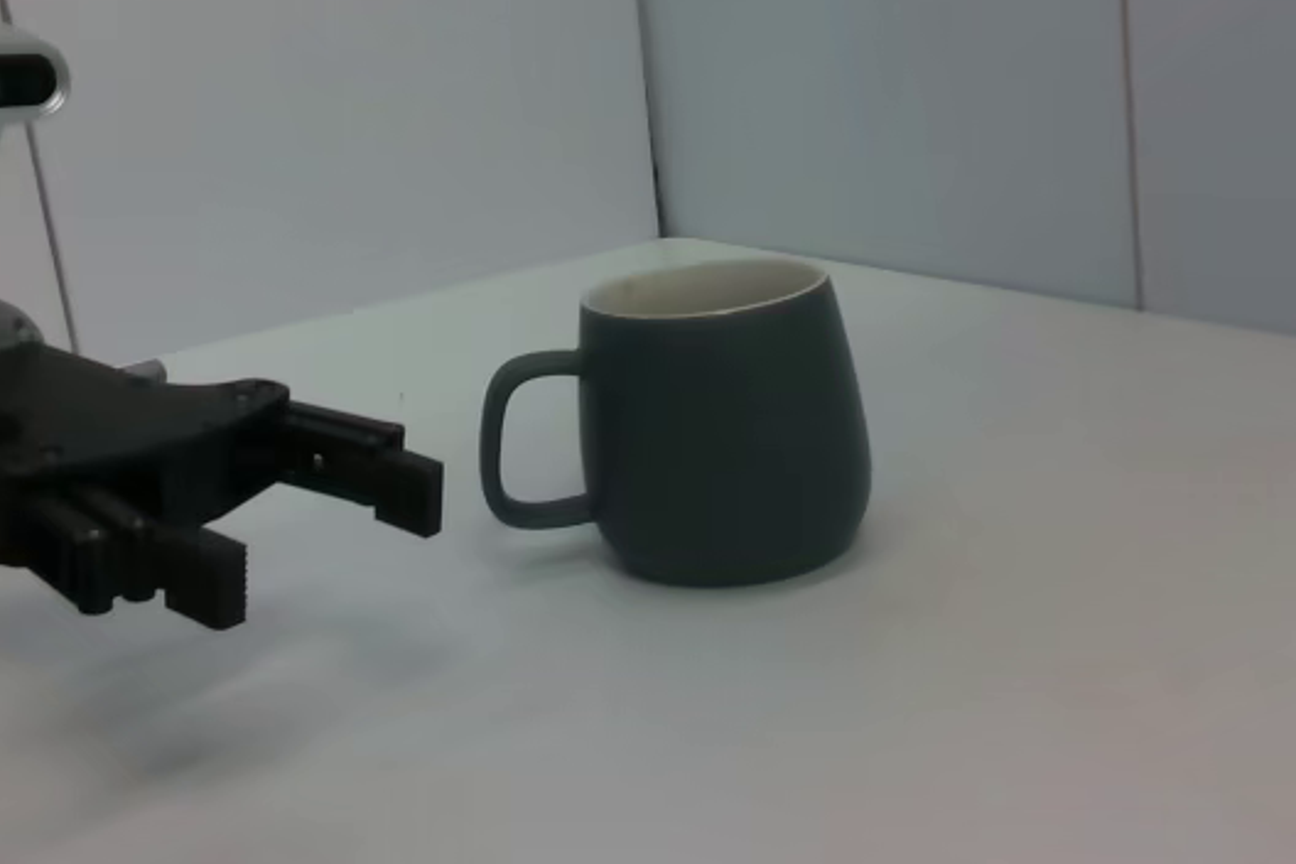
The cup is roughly 13 cm across.
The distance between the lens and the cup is 46 cm.
